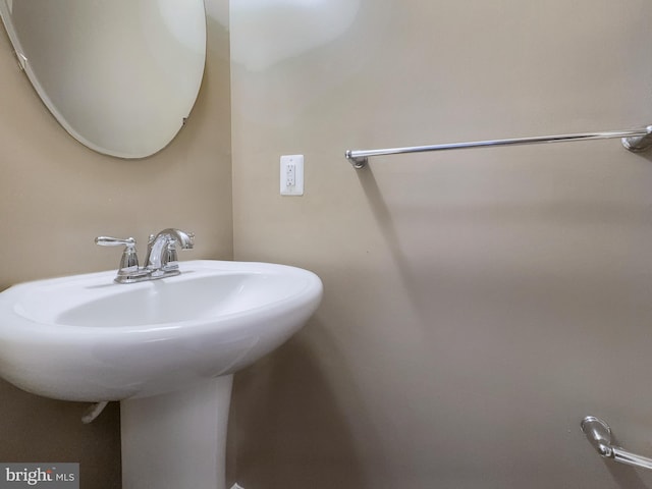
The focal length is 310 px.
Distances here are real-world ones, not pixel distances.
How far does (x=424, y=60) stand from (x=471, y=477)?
0.98 metres

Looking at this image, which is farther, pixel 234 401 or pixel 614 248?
pixel 234 401

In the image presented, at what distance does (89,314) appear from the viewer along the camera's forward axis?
20.1 inches

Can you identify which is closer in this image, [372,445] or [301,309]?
[301,309]

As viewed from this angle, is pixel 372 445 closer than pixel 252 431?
Yes

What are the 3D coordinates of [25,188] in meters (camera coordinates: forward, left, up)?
(0.56, 0.55, 0.10)

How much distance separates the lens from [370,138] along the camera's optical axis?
793 mm

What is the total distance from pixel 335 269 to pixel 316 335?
20cm

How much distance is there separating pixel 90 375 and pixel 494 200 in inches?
29.6

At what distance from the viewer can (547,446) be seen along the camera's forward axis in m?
0.66

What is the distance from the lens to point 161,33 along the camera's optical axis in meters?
0.80

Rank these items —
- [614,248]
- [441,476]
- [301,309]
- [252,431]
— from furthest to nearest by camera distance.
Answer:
[252,431] > [441,476] > [614,248] > [301,309]

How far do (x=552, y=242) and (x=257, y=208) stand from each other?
2.50ft

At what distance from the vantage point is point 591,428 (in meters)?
0.61

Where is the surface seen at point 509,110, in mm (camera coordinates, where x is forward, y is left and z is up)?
(657, -391, 285)

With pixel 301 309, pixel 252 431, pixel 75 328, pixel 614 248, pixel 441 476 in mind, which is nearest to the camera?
pixel 75 328

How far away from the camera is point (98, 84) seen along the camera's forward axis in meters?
0.68

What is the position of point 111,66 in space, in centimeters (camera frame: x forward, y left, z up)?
(70, 49, 40)

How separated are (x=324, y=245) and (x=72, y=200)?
569mm

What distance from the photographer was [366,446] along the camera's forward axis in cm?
82

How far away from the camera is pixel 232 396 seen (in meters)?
1.02

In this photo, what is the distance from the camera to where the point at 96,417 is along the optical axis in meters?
0.64

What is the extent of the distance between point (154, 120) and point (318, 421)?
0.92 m
